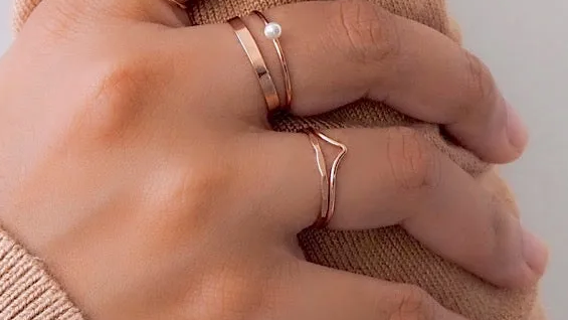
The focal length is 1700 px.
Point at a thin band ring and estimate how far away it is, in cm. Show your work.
Location: (257, 63)
Edges: (235, 16), (277, 108)
Apparent size = sqrt((277 - 235)**2 + (108 - 16)**2) = 101 px
Actual size ~ 2.0 cm
Depth = focal length * actual size / apparent size = 1700 * 2.0 / 101 = 33.7 cm
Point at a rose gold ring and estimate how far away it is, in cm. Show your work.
Location: (276, 47)
Edges: (261, 11), (290, 108)
Apparent size = sqrt((290 - 261)**2 + (108 - 11)**2) = 101 px
Actual size ~ 1.9 cm
Depth = focal length * actual size / apparent size = 1700 * 1.9 / 101 = 32.0 cm
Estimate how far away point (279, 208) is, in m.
0.324
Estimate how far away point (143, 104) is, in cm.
32.3
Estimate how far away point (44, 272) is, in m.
0.315
